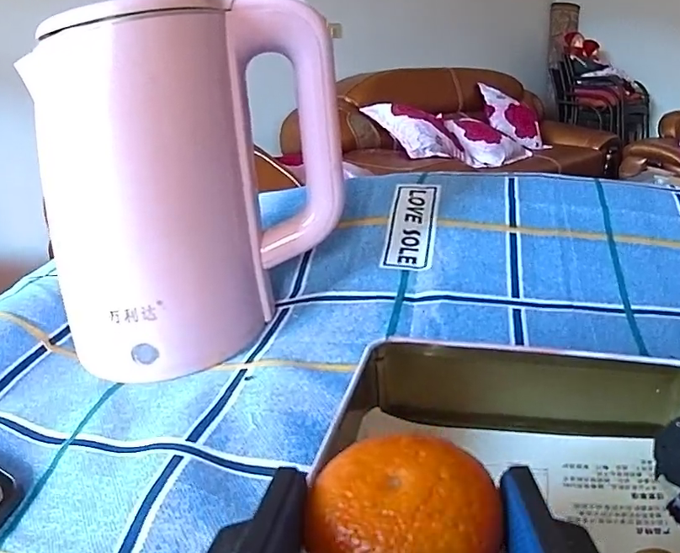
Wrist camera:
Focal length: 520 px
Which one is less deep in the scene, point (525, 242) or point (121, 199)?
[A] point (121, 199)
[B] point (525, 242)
[A] point (121, 199)
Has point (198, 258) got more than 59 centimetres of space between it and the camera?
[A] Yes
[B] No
[B] No
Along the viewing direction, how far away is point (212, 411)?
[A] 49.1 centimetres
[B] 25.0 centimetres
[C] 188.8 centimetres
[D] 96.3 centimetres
[B] 25.0 centimetres
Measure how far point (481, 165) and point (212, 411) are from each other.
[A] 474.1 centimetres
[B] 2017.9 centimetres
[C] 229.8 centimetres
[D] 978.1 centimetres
[C] 229.8 centimetres
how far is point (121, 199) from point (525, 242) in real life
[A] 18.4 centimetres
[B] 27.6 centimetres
[B] 27.6 centimetres
